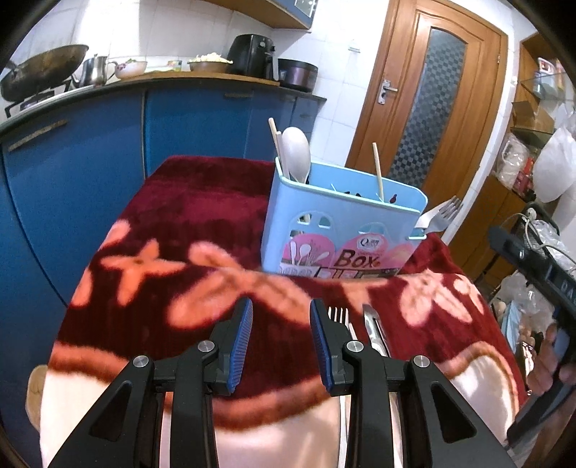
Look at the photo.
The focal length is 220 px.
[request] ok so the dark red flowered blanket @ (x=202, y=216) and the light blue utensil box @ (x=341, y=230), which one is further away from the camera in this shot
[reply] the dark red flowered blanket
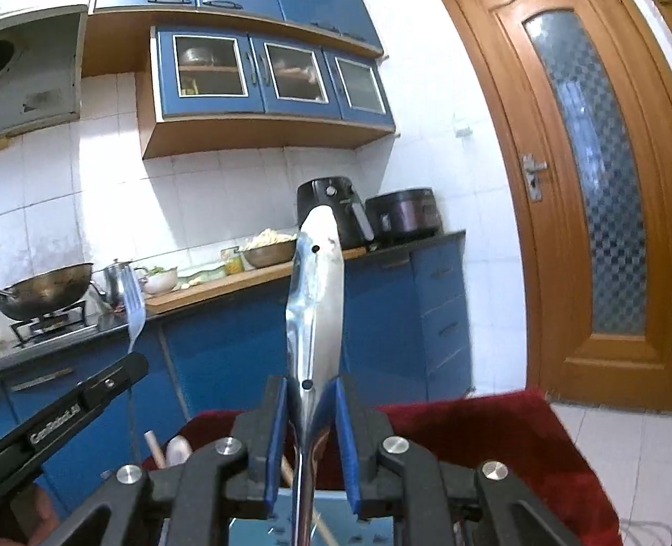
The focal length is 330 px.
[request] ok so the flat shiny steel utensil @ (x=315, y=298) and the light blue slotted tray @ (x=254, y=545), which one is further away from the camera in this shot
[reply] the light blue slotted tray
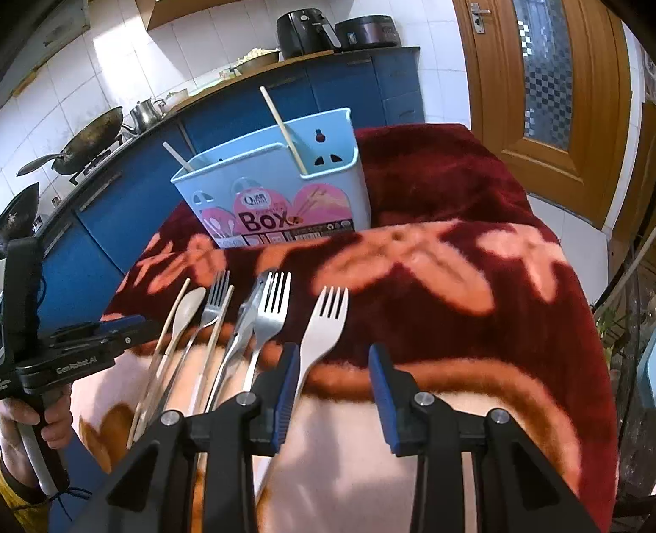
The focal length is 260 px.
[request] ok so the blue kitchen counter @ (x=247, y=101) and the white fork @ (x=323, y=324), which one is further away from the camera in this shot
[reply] the blue kitchen counter
